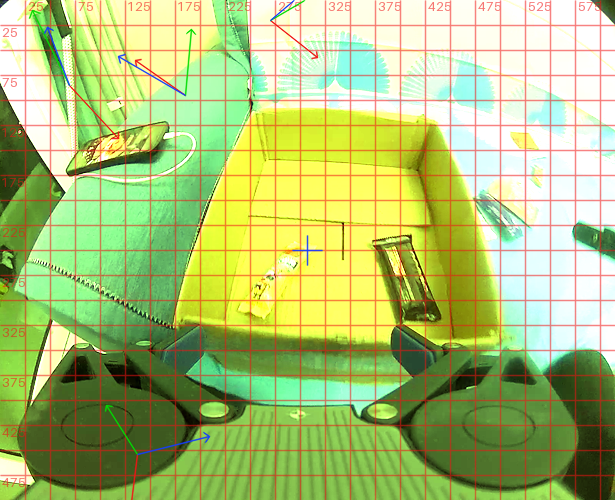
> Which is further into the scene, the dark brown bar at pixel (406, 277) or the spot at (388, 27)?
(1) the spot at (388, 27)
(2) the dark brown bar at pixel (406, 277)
1
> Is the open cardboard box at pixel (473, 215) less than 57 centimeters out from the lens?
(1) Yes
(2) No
1
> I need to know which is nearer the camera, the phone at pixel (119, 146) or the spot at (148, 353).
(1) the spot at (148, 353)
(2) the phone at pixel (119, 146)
1
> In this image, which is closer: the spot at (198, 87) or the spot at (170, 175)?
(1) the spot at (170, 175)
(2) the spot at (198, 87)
1
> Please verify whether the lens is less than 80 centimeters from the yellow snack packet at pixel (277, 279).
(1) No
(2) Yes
2
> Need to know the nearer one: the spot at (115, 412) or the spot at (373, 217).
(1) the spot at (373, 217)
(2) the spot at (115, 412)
2
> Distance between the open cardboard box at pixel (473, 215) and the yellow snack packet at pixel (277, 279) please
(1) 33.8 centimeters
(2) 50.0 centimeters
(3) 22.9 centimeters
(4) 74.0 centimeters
3
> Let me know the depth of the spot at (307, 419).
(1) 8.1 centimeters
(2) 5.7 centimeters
2
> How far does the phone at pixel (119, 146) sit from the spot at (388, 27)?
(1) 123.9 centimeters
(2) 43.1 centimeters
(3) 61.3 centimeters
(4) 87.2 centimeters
3
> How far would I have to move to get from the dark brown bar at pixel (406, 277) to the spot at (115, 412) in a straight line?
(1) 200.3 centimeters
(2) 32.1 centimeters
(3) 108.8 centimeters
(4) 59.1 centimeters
2
